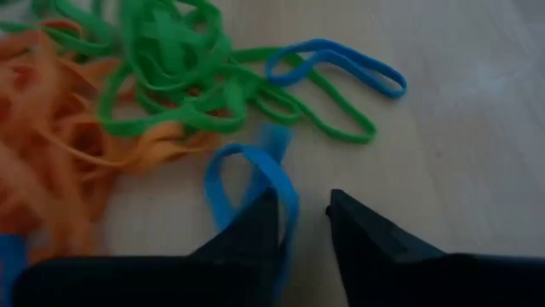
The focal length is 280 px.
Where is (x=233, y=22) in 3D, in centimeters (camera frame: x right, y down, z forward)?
(-2.3, -7.4, 15.4)

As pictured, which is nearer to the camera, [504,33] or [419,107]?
[419,107]

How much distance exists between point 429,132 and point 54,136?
15.4 centimetres

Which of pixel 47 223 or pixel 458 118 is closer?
pixel 47 223

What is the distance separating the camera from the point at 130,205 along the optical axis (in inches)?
4.23

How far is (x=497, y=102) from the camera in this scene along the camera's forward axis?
0.139m

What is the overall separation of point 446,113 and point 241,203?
108mm

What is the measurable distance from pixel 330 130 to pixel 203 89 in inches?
2.33

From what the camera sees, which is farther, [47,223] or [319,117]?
[319,117]

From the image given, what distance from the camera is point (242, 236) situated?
0.068m

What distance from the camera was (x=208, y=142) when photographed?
0.113m

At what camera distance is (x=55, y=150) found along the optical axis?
0.310 feet

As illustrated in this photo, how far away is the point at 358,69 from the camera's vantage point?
14.0 cm

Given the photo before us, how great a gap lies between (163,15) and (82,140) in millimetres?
60

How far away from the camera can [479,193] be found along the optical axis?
11.8 centimetres

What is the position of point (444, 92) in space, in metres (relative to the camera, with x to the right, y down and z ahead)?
(0.087, -0.032, 0.140)

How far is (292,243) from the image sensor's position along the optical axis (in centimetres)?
10.5
